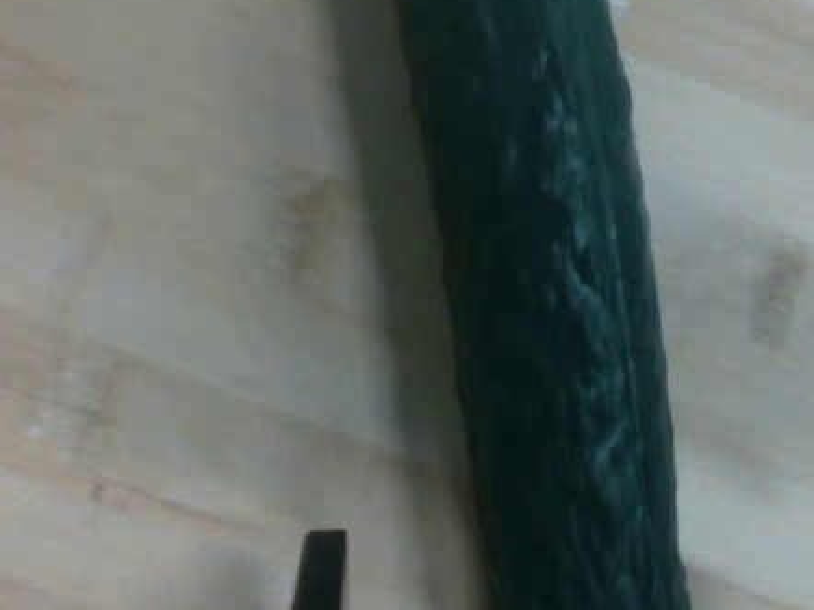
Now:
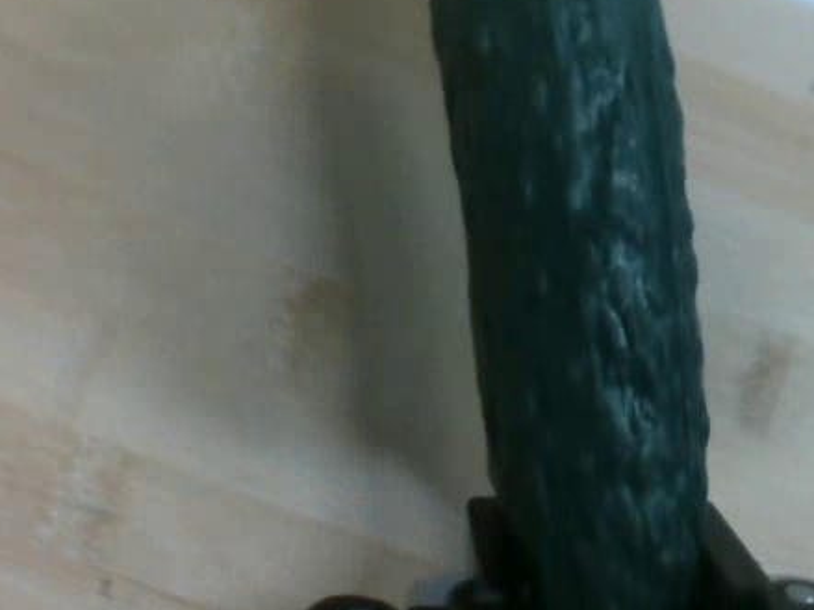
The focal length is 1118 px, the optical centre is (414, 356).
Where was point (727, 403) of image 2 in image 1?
[740, 312]
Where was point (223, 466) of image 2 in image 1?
[221, 369]
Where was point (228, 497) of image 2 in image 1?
[227, 401]
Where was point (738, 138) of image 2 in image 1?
[751, 42]
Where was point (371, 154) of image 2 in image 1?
[376, 53]
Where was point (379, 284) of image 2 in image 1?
[383, 185]
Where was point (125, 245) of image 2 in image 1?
[121, 141]
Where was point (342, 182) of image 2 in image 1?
[345, 80]
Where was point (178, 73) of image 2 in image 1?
out of view
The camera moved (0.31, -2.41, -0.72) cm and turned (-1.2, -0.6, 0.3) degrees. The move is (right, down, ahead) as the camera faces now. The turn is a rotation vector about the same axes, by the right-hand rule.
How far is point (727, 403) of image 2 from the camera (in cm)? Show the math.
Same point in image 1: (740, 312)
Lens distortion: small
Without the rotation = (740, 312) rotated by (1.2, 0.6, -0.3) degrees = (753, 287)
Disparity in y = 287 − 403 = -116 px
Pixels from centre = 287 − 356 = -69 px
Depth = (focal length × move down − pixels from centre × move ahead) / disparity = (1118 × (-2.41) − (-69) × (-0.72)) / (-116) = (-2694.38 − 49.68) / (-116) = -2744.06 / (-116) = 23.7 cm
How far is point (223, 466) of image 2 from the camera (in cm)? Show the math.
Same point in image 1: (221, 369)
Lens distortion: small
Without the rotation = (221, 369) rotated by (1.2, 0.6, -0.3) degrees = (233, 347)
Disparity in y = 347 − 466 = -119 px
Pixels from centre = 347 − 356 = -9 px
Depth = (focal length × move down − pixels from centre × move ahead) / disparity = (1118 × (-2.41) − (-9) × (-0.72)) / (-119) = (-2694.38 − 6.48) / (-119) = -2700.86 / (-119) = 22.7 cm
